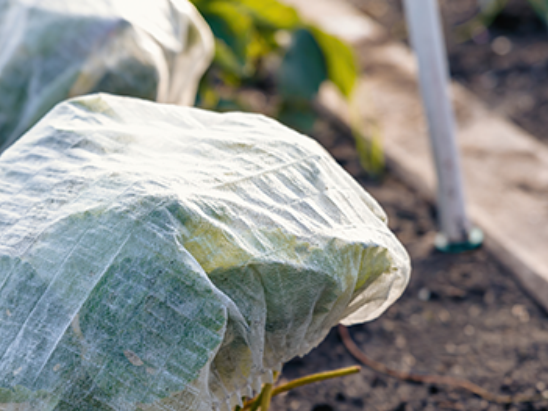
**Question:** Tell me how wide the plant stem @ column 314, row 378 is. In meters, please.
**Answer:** I'd put it at 0.006 meters.

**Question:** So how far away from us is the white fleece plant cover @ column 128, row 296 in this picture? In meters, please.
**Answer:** That's 0.717 meters.

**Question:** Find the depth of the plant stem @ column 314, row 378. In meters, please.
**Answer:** It's about 0.853 meters away.

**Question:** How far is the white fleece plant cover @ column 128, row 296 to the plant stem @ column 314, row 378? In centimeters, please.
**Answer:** Approximately 19.6 centimeters.

